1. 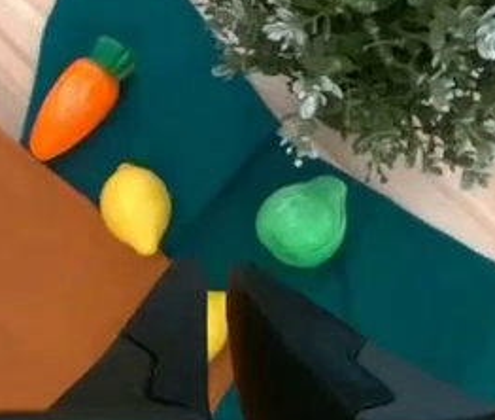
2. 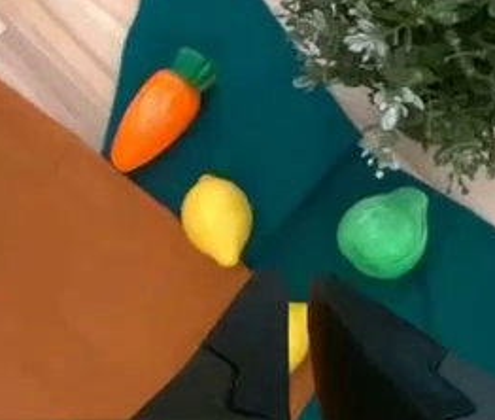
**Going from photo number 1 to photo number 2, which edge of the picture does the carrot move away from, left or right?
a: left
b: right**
a

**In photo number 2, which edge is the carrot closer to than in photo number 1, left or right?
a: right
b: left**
a

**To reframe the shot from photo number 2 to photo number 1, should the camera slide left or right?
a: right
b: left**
a

